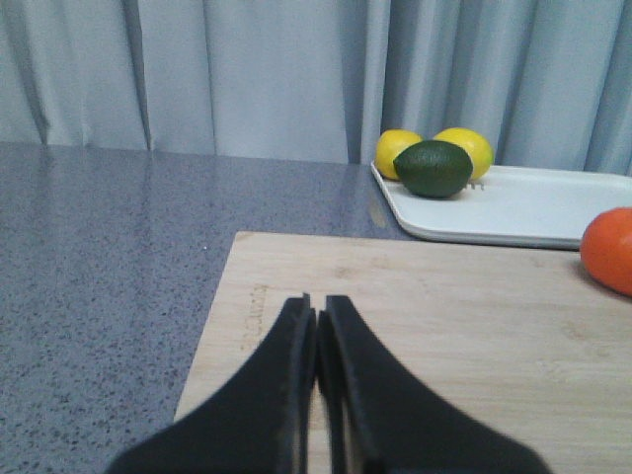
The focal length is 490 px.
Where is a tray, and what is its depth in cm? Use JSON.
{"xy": [518, 206], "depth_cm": 55.0}
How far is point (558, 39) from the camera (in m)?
0.66
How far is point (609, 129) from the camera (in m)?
0.71
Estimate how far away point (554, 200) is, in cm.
58.3
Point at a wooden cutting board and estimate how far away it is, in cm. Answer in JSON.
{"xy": [508, 331], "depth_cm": 27.8}
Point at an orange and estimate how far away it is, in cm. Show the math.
Location: (606, 241)
Endpoints: (605, 211), (605, 284)
Size in the image = 284 - 211 = 73 px
Real size ≈ 5.3 cm
Distance from the camera = focal length * real size / size in the image = 490 * 5.3 / 73 = 35.6 cm
